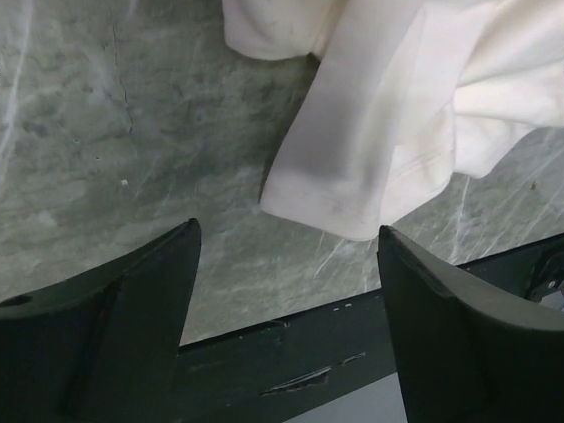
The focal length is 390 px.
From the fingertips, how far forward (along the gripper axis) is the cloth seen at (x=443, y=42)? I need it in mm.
77 millimeters
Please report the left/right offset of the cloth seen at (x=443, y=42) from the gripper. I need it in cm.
right: 6.7 centimeters
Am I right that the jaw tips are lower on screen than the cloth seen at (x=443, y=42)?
yes
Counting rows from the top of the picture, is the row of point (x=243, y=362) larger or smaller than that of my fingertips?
larger
